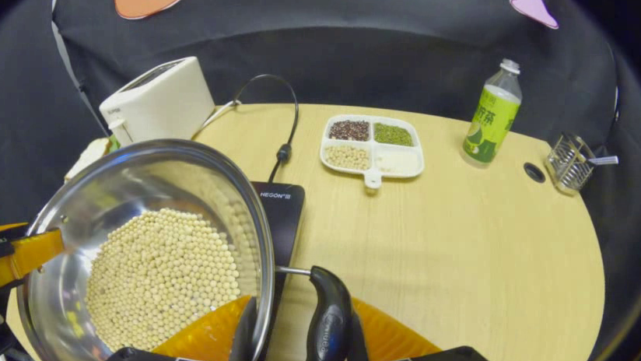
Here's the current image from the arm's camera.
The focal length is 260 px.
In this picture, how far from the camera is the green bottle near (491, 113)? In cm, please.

30.2 centimeters

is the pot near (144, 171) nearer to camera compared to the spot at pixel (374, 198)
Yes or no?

Yes

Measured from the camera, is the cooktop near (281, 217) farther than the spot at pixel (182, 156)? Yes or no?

Yes

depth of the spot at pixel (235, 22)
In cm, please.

45.7 centimeters

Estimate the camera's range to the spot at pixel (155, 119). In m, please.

0.322 meters

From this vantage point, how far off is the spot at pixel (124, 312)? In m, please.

0.145 meters

